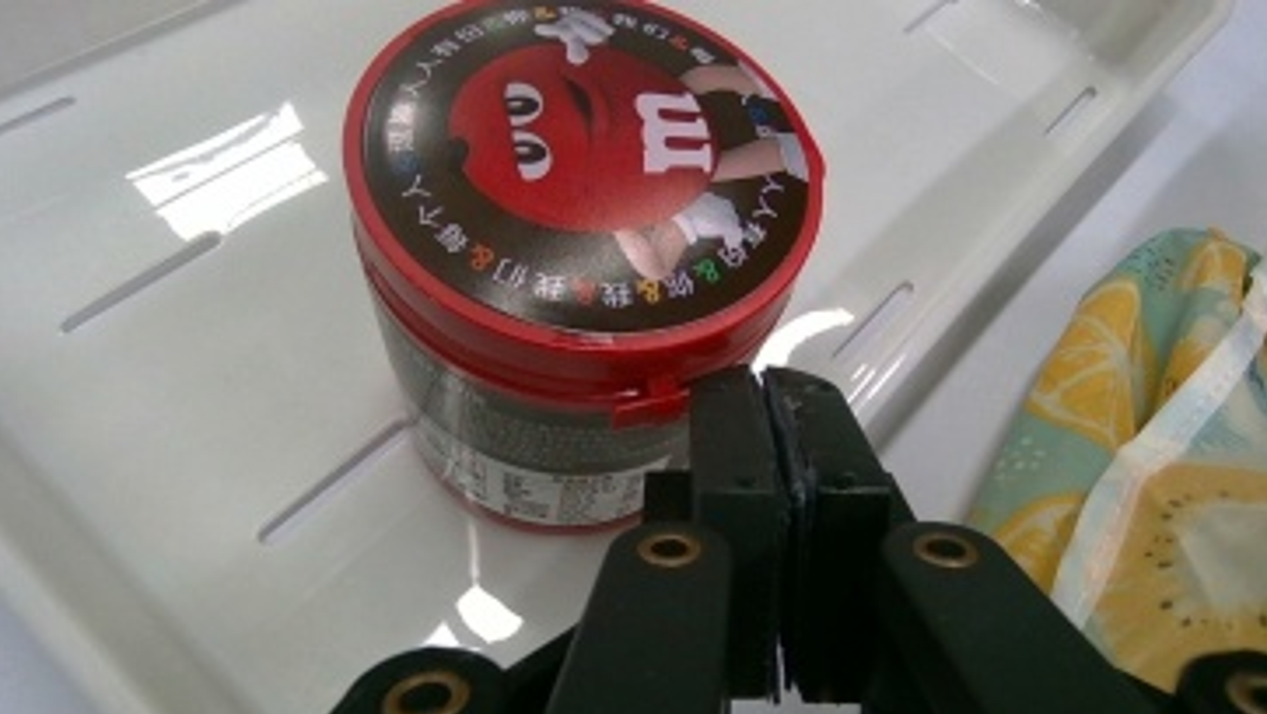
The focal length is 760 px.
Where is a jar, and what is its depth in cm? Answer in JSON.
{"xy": [582, 162], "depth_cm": 11.0}
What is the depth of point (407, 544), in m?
0.151
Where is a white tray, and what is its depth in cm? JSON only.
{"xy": [211, 526], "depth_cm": 14.6}
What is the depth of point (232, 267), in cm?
17.1
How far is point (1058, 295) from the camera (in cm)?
21.1
